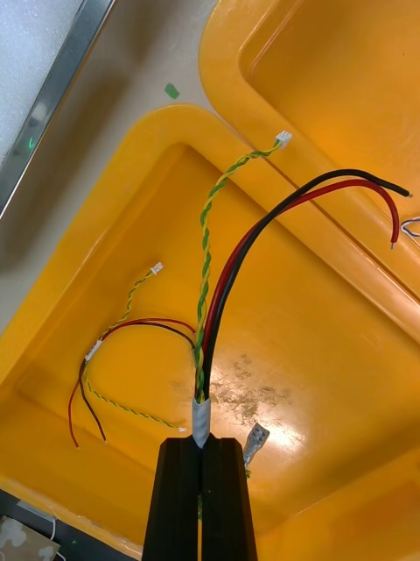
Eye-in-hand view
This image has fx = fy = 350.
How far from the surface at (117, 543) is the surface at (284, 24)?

38 cm.

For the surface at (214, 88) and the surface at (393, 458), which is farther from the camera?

The surface at (393, 458).

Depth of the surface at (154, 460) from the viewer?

33 cm.

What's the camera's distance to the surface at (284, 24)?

17 cm.

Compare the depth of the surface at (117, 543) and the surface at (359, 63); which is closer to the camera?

The surface at (359, 63).

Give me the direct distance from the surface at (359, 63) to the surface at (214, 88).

10 cm.

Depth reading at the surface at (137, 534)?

29 cm.

